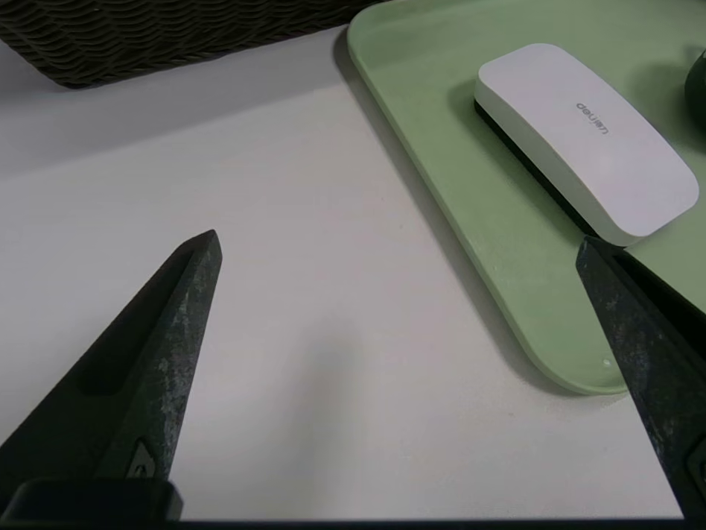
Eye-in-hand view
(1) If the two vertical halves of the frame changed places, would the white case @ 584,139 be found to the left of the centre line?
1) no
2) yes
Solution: 2)
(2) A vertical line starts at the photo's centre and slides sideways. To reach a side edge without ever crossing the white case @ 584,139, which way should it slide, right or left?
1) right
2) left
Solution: 2)
